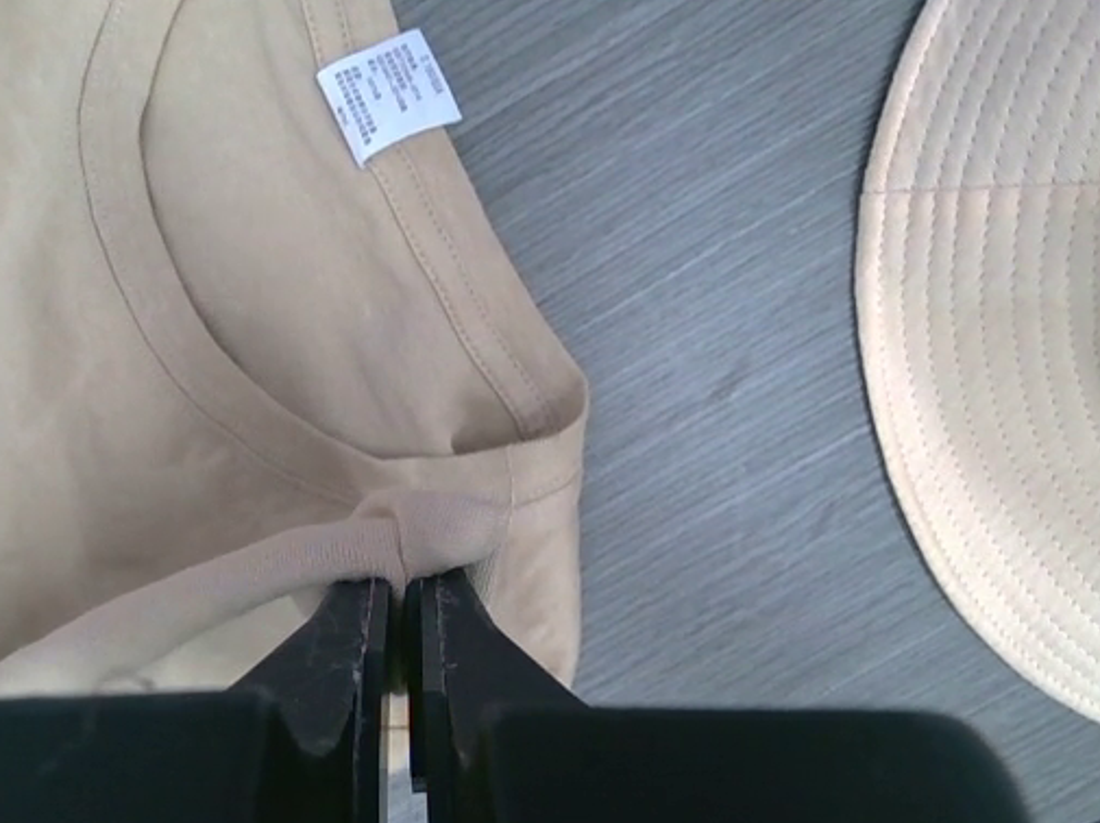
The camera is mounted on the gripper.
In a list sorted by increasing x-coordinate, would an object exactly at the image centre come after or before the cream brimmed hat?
Before.

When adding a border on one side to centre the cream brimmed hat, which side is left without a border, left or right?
Left.

